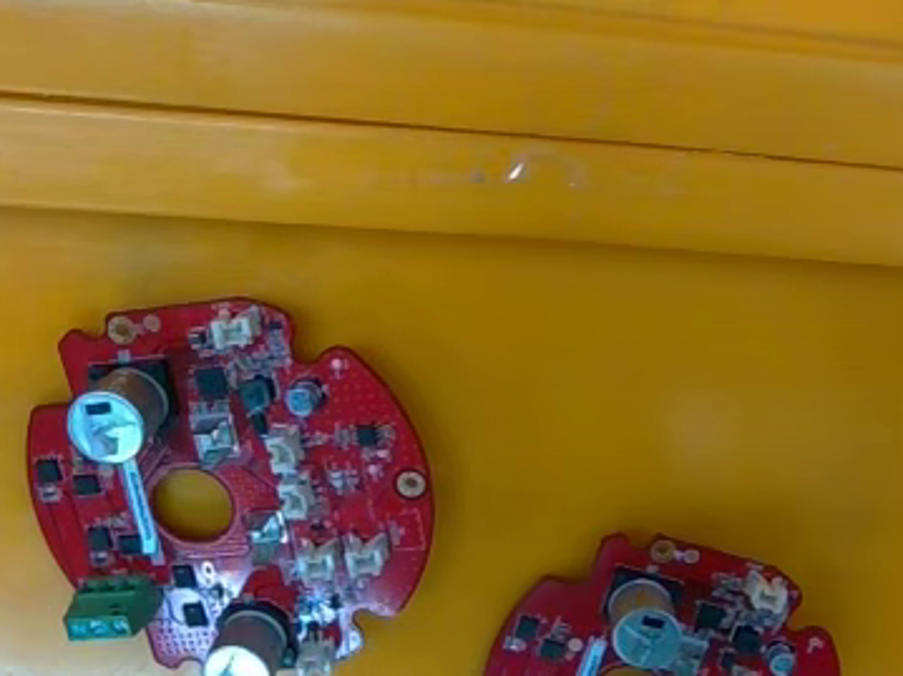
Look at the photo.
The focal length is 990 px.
Input: How wide is the green terminal block near <109, 606> where the fingers would close on it? (Unit: mm) A rough figure will do. Answer in a sentence.
Output: The estimated width of the green terminal block near <109, 606> is 19mm.
